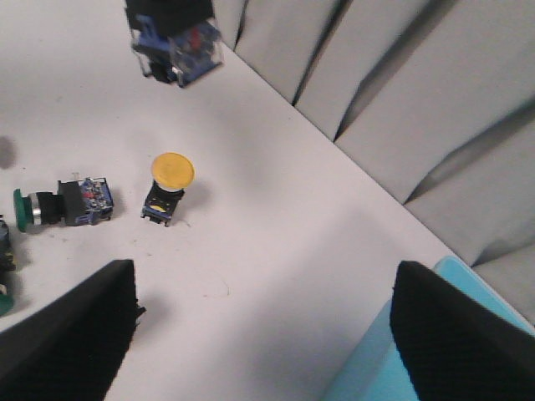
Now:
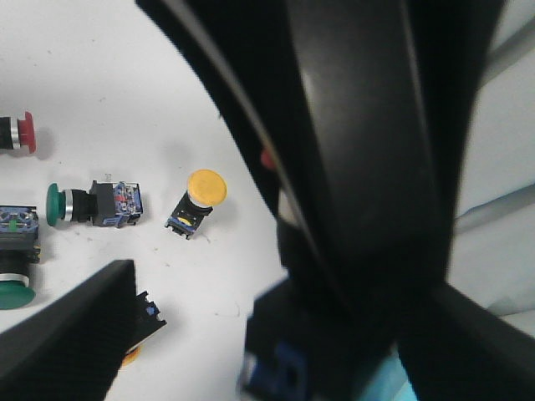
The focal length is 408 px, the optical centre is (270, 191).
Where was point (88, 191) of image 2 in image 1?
[55, 192]
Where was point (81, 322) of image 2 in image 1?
on the gripper
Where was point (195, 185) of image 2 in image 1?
[159, 170]
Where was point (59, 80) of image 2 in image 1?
[12, 86]
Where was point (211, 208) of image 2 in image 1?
[182, 191]
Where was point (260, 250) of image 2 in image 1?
[243, 226]
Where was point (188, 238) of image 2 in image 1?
[167, 225]
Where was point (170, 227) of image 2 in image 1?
[146, 217]
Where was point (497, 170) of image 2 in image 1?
[468, 109]
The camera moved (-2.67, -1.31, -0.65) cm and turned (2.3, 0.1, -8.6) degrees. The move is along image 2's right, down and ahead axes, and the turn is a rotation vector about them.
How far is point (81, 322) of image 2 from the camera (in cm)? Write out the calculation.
In image 1: it moves with the camera, so can't triangulate
Estimated depth ≈ 8.5 cm
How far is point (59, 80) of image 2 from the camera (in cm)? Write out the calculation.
In image 1: (12, 86)
Lens distortion: small
With the camera's turn undone = (12, 86) rotated by (-2.3, -0.1, 8.6) degrees = (31, 66)
Parallax in x = 31 − 59 = -28 px
Pixels from centre = 31 − 270 = -239 px
Depth = (focal length × move right − pixels from centre × move ahead) ÷ parallax = (408 × (-2.67) − (-239) × (-0.65)) ÷ (-28) = (-1089.36 − 155.35) ÷ (-28) = -1244.71 ÷ (-28) = 44.5 cm
